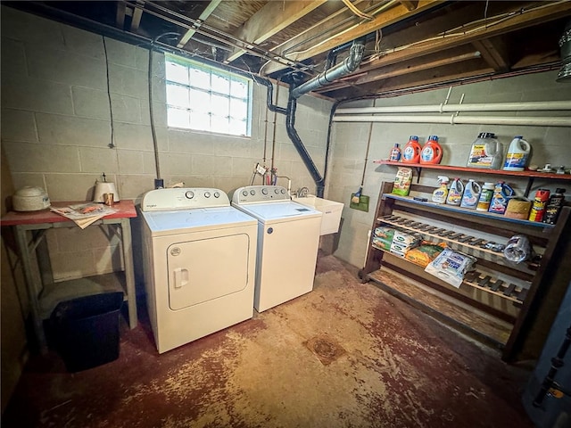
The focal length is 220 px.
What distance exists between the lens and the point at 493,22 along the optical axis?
1.29 m

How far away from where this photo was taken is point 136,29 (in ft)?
5.61

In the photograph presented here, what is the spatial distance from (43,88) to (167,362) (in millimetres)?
2110

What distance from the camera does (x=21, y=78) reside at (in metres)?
1.50

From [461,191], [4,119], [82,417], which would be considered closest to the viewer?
[82,417]

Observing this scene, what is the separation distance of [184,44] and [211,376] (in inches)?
99.8

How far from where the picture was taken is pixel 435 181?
2.33 metres

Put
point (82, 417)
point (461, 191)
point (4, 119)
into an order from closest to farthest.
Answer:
point (82, 417) → point (4, 119) → point (461, 191)

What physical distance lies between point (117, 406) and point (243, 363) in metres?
0.72

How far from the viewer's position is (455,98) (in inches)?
85.0

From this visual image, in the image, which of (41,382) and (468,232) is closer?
(41,382)

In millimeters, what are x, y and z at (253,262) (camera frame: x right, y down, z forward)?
(-264, 406, 1859)

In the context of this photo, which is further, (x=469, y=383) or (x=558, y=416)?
(x=469, y=383)

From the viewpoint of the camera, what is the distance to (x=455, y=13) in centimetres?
142

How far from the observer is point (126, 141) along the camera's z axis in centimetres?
189

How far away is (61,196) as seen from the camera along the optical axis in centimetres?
174

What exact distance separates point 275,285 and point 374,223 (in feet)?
4.45

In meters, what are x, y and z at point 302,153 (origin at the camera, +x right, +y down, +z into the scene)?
(0.22, -0.81, 3.00)

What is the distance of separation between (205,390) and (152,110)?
2186mm

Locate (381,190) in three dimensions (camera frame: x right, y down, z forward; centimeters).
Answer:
(108, -27, 250)

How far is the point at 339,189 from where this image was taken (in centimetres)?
334

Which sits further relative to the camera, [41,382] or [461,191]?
[461,191]

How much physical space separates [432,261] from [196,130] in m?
2.65
